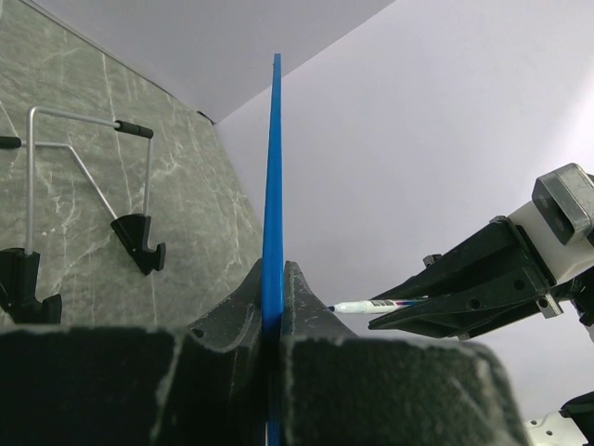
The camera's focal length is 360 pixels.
Taking 100cm as the threshold, is the point at (587, 150) beyond it from the camera?
Answer: No
the depth at the point at (462, 285)?
Answer: 29.2cm
Measure how far the point at (528, 154) and the point at (399, 145) are from each other.
Answer: 25.0cm
